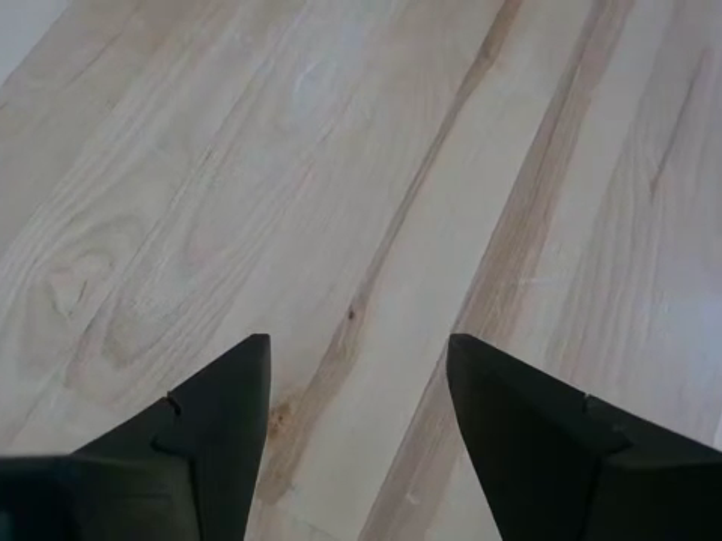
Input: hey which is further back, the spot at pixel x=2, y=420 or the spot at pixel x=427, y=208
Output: spot at pixel x=427, y=208
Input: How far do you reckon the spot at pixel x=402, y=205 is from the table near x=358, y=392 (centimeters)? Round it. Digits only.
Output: 9
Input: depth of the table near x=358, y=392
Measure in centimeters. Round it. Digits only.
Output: 21
